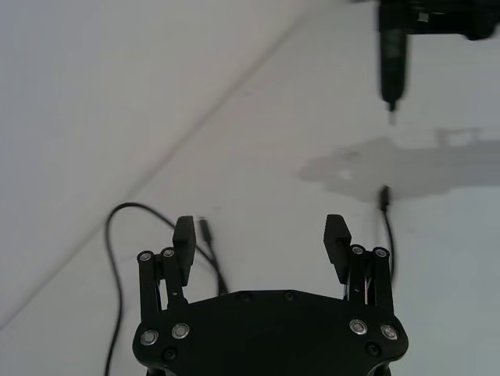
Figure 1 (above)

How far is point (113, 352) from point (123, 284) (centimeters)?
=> 9.4
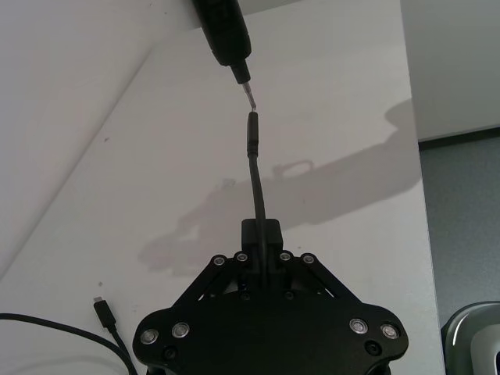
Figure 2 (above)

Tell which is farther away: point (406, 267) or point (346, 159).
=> point (346, 159)
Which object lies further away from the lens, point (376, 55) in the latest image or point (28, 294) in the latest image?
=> point (376, 55) in the latest image
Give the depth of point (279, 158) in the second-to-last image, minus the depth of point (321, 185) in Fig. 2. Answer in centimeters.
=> 15.2
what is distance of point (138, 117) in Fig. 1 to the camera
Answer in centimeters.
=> 51.7
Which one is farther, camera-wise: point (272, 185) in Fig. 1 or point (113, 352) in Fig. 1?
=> point (272, 185) in Fig. 1
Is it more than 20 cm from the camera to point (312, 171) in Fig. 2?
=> Yes
